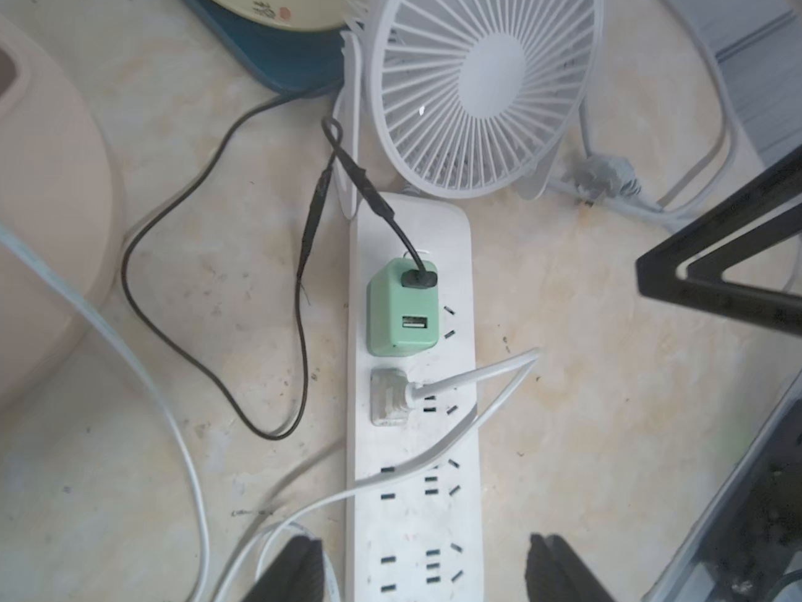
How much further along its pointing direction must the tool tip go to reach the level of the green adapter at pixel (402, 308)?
roughly 4.0 inches
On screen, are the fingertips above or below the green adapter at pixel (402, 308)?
below
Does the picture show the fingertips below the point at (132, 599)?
no
